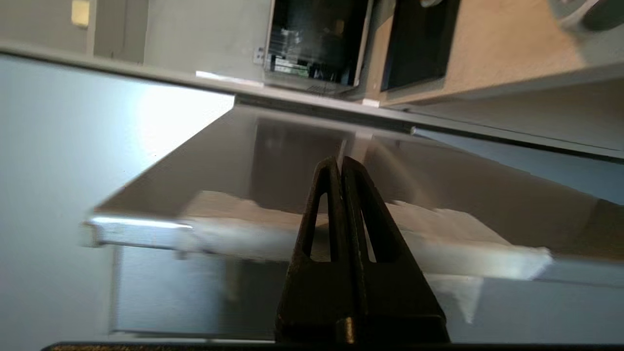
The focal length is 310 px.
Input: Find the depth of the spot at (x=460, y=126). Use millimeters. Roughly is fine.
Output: Looks like 794 mm.
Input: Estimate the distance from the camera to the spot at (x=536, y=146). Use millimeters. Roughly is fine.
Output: About 834 mm.
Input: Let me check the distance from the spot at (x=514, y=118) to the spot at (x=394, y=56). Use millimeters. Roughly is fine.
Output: 377 mm or so.
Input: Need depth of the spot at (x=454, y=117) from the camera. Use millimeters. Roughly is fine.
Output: Around 804 mm.
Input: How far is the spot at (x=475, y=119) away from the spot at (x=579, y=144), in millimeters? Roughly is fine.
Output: Approximately 324 mm.
